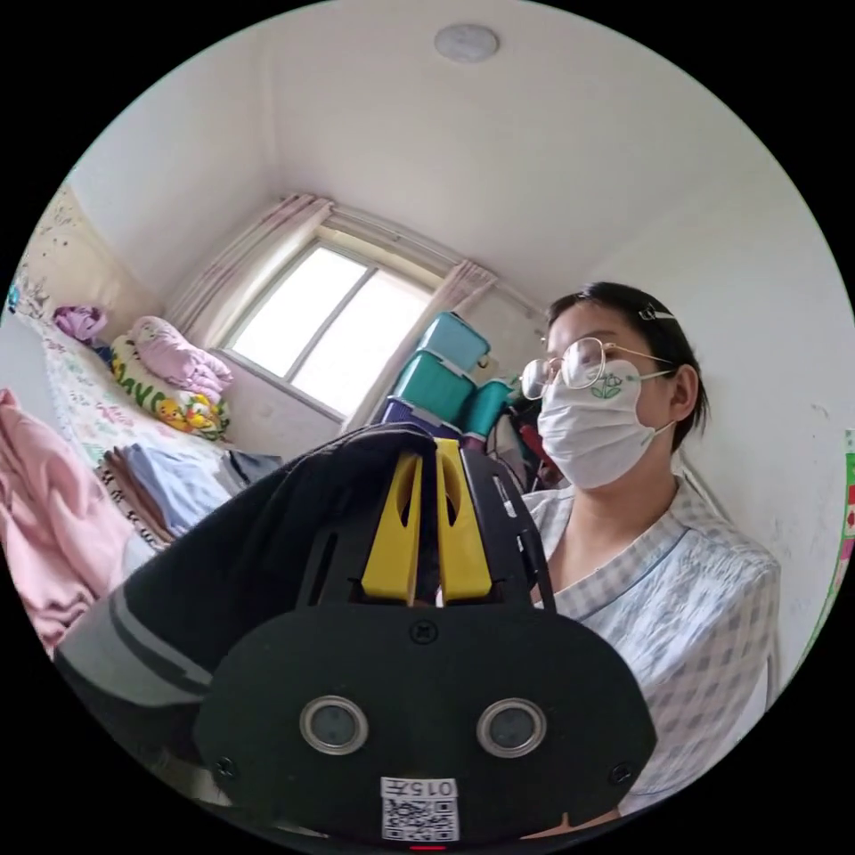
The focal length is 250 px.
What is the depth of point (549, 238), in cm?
149.5
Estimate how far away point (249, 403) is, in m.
1.46
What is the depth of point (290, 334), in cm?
177.9
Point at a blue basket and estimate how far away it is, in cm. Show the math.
Location: (449, 337)
Edge pixels: (430, 326), (477, 361)
Size in pixels = √((477 - 430)² + (361 - 326)²) = 59 px
True size ≈ 33.4 cm
Depth = focal length × true size / size in pixels = 250 × 33.4 / 59 = 141.5 cm
